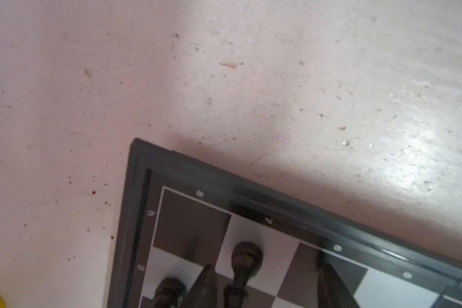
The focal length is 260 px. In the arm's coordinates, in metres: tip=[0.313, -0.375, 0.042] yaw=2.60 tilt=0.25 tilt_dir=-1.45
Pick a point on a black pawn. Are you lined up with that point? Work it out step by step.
Black pawn: at (244, 264)
Going straight down, the gripper lands at: (267, 265)
Error right in the image ≈ -0.007 m
Error up in the image ≈ 0.004 m
Image right, in the arm's axes = (cos(yaw), sin(yaw)) = (cos(2.60), sin(2.60)) = (-0.857, 0.516)
Image up, in the arm's axes = (-sin(yaw), cos(yaw)) = (-0.516, -0.857)
Move = error right · image right + error up · image up = -0.007 · (-0.857, 0.516) + 0.004 · (-0.516, -0.857) = (0.004, -0.007) m
Goal = tip + move = (0.313, -0.375) + (0.004, -0.007) = (0.317, -0.382) m
Distance to move = √(0.004² + (-0.007)²) = 0.008 m
Lined up (within 0.02 m)? 0.008 < 0.02, so yes
